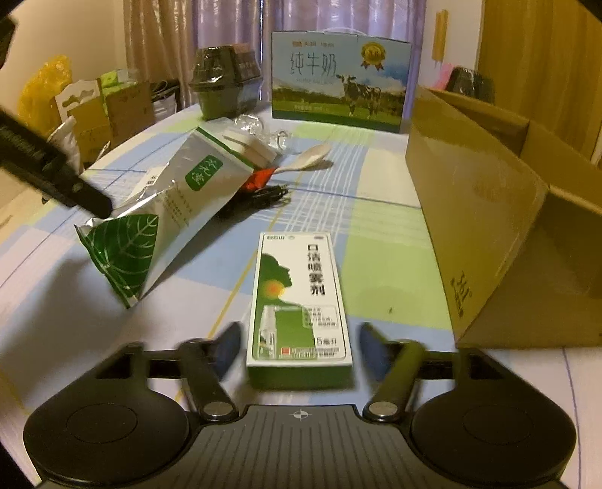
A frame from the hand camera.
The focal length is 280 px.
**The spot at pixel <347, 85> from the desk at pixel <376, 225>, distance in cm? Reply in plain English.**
It's about 35 centimeters.

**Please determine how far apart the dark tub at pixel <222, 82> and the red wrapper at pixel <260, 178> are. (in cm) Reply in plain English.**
My estimate is 33 centimeters.

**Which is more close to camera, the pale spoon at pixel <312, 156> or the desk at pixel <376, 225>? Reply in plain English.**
The desk, it seems.

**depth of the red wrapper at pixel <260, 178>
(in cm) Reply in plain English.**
Depth: 30 centimeters.

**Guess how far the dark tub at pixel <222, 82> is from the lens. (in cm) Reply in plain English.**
The dark tub at pixel <222, 82> sits about 46 centimeters away.

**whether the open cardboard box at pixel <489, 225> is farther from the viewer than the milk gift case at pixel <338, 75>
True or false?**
false

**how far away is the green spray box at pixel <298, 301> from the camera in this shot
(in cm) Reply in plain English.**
The depth is 16 centimeters.

